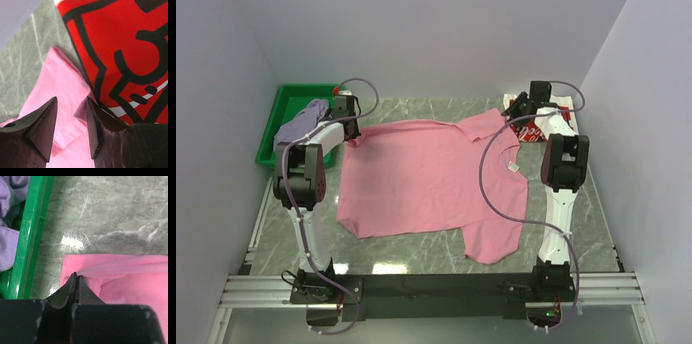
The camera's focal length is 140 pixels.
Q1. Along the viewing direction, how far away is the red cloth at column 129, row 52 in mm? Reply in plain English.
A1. The red cloth at column 129, row 52 has a depth from the camera of 107 mm.

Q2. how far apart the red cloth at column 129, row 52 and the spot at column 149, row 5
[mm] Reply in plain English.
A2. Going straight from the red cloth at column 129, row 52 to the spot at column 149, row 5 covers 34 mm.

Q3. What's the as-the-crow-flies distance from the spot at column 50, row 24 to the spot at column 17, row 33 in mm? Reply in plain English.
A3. A string stretched from the spot at column 50, row 24 to the spot at column 17, row 33 would measure 79 mm.

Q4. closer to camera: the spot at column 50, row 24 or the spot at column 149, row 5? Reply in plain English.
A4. Comparing the spot at column 50, row 24 and the spot at column 149, row 5, the smaller distance from the camera belongs to the spot at column 149, row 5.

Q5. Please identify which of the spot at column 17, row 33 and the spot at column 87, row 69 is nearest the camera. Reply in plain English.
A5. Between the spot at column 17, row 33 and the spot at column 87, row 69, the one closer to the camera is the spot at column 87, row 69.

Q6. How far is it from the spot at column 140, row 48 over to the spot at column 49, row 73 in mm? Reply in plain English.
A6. Straight-line distance, the spot at column 140, row 48 to the spot at column 49, row 73: 128 mm.

